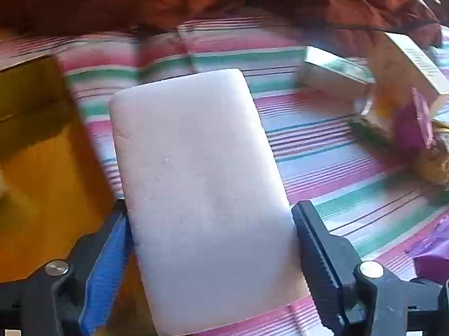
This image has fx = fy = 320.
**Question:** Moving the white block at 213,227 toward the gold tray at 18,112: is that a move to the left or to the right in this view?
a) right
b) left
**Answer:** b) left

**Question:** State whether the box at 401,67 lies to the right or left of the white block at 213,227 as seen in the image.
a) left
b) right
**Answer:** b) right

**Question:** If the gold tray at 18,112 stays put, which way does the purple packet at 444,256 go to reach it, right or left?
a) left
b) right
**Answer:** a) left

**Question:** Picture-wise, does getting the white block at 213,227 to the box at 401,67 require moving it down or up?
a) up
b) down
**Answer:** a) up

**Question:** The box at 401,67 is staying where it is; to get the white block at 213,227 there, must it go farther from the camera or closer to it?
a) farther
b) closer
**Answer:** a) farther

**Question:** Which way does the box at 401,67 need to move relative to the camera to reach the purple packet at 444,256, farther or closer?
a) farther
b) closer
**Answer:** b) closer

